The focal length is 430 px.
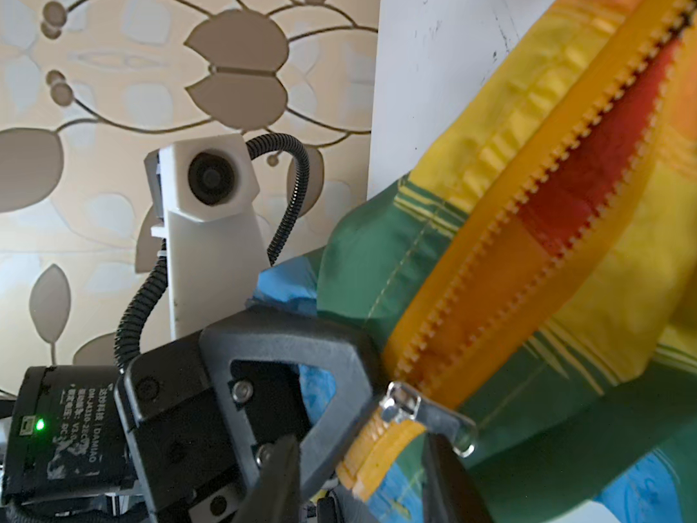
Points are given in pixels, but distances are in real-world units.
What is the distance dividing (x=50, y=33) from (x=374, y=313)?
2.060 ft

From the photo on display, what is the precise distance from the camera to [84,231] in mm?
625

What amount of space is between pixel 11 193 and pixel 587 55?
2.325 feet

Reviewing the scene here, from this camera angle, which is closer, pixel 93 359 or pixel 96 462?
pixel 96 462

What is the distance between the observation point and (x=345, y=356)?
12.5 centimetres

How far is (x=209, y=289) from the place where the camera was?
20.4 cm

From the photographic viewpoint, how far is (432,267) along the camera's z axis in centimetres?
12.0

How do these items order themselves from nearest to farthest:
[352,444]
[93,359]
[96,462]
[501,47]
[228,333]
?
1. [352,444]
2. [228,333]
3. [96,462]
4. [501,47]
5. [93,359]

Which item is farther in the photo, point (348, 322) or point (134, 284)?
point (134, 284)

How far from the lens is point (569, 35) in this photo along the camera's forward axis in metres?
0.101

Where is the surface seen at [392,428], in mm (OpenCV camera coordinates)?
(13, 43, 128)

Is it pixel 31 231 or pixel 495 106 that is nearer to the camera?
pixel 495 106

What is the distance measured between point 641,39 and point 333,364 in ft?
0.360

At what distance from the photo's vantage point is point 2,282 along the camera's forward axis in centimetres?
62.8

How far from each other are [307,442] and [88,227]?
1.978 ft

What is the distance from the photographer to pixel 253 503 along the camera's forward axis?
0.253 ft

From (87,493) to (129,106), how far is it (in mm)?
495

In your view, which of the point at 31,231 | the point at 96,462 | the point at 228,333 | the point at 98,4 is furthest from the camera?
the point at 31,231

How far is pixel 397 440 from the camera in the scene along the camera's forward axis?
12.8cm

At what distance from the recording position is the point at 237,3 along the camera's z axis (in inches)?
22.04

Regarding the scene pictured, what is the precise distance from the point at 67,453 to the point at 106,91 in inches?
19.48

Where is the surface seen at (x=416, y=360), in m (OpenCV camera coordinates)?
(0.019, 0.025, 0.122)

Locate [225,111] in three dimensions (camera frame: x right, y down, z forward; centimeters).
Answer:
(-17.4, -20.3, 60.5)
